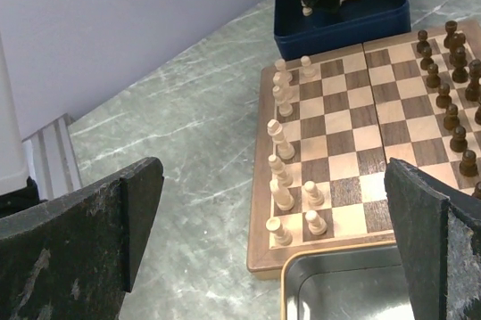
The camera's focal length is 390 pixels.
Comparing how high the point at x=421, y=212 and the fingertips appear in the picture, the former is lower.
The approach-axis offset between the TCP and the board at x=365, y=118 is 19.9 cm.
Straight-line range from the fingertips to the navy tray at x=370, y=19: 39.5 cm.
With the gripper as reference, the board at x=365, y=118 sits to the right.
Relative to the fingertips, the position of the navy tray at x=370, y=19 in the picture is higher.
